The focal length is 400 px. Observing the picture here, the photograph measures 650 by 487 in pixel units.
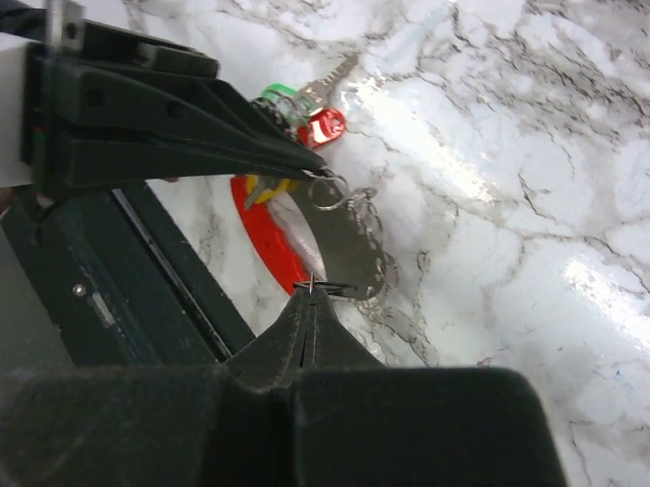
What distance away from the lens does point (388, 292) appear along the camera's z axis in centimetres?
25.1

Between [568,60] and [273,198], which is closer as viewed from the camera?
[568,60]

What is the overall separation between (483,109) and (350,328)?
15.7 centimetres

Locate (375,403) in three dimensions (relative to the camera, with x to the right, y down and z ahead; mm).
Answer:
(4, 13, 32)

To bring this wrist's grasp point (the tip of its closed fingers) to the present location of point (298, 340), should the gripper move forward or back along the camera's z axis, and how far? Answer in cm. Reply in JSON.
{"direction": "back", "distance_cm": 5.3}

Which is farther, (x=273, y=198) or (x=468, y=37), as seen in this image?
(x=273, y=198)

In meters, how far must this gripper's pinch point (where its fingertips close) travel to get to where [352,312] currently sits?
0.114

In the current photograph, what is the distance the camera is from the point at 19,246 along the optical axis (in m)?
0.390

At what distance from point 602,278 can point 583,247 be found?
0.019m

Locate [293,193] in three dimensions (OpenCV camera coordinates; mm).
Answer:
(-23, -34, 260)

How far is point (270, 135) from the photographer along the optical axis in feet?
0.741

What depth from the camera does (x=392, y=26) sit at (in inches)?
10.27

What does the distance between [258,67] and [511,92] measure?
7.06 inches

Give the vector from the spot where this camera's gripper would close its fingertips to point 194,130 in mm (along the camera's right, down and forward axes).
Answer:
(-56, -74, 36)

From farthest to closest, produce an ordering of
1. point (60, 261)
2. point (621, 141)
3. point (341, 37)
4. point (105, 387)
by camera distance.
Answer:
point (60, 261)
point (341, 37)
point (621, 141)
point (105, 387)

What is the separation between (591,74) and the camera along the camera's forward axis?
8.49 inches

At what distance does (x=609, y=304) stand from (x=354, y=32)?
22.8 centimetres

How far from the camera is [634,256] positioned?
0.666 ft

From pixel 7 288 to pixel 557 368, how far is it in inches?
18.89

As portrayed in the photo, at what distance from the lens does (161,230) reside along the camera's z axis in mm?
328

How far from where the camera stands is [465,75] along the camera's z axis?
24.1 cm

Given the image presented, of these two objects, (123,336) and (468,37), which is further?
(123,336)

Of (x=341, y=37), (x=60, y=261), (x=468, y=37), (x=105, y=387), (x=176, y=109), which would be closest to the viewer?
(x=105, y=387)

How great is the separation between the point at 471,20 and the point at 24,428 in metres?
0.283

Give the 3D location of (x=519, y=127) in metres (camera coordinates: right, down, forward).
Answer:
(0.110, -0.068, 0.228)

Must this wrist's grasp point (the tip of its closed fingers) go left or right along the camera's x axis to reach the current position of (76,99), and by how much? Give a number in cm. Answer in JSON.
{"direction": "left", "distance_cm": 8.8}

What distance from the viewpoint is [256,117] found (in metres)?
0.227
